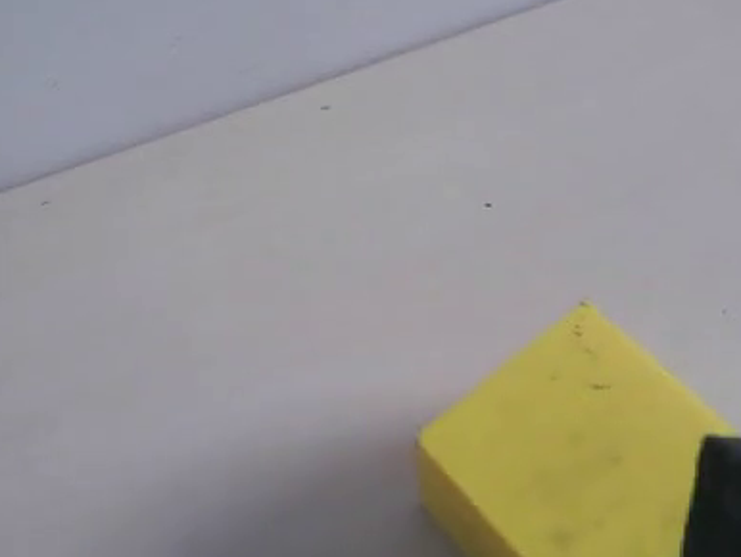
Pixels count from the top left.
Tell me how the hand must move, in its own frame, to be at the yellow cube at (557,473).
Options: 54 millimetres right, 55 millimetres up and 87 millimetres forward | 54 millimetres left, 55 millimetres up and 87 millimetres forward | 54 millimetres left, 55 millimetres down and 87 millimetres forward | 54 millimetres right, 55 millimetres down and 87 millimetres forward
54 millimetres right, 55 millimetres down and 87 millimetres forward
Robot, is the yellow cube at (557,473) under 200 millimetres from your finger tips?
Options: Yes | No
Yes
